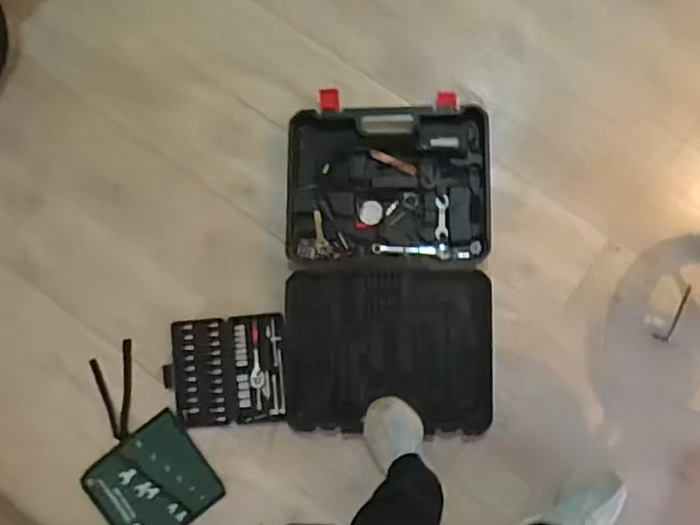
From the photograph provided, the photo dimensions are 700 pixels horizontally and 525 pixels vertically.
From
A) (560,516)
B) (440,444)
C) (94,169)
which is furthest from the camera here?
(94,169)

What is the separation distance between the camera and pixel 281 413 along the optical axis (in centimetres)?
120.4

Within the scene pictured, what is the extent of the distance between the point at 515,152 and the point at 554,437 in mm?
575

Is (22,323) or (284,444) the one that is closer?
(284,444)

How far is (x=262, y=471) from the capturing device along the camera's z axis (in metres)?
1.205

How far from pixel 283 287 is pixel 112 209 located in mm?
426

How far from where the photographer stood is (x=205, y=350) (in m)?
1.239

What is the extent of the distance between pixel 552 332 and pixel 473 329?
165 mm

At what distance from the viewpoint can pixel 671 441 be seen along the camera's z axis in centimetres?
114.6

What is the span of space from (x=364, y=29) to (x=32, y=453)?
1.152 metres

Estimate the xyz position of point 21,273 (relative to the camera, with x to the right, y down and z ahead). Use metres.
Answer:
(-0.725, 0.025, 1.332)

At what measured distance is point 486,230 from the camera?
1.127 m

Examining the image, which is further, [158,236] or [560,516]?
[158,236]

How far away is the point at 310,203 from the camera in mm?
1202

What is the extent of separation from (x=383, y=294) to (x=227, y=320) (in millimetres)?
332

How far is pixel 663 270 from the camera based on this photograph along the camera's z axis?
1117mm

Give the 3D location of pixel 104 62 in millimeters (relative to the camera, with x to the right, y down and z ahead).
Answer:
(-545, -447, 1332)

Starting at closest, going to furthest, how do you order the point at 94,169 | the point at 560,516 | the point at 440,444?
the point at 560,516
the point at 440,444
the point at 94,169

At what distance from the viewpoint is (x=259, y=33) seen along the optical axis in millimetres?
1245

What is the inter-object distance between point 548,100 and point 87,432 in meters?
1.198

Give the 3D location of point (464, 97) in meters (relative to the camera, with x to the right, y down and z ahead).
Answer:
(0.235, -0.337, 1.170)

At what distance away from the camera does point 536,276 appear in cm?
115.5
